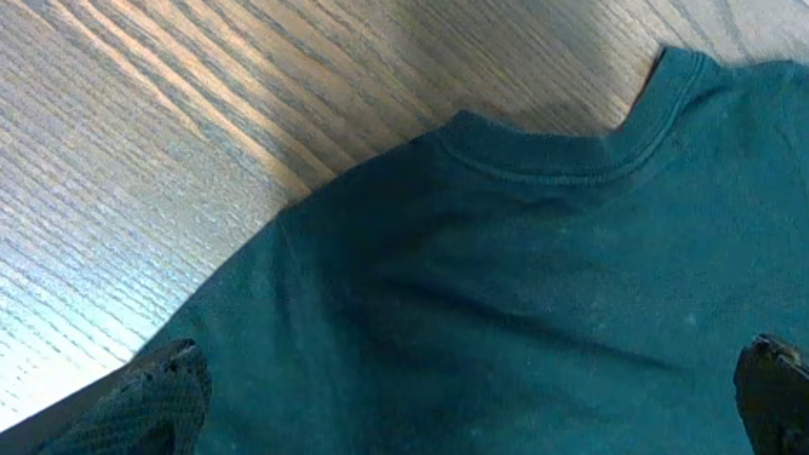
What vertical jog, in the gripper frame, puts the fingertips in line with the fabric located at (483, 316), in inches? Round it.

4 in down

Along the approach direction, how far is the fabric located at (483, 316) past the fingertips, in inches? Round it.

About 5 in

